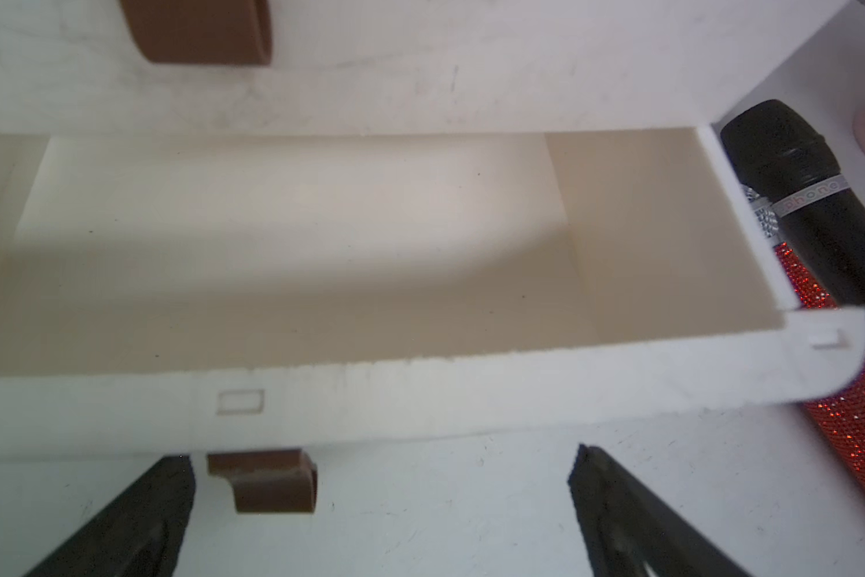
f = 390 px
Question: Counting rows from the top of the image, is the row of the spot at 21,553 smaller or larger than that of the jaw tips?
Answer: larger

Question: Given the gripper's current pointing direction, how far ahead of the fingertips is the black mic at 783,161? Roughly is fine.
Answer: 19 centimeters

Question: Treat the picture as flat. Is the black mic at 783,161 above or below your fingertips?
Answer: above

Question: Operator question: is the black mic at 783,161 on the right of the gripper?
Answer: yes

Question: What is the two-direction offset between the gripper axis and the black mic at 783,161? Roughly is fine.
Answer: right by 26 centimeters / up by 2 centimeters

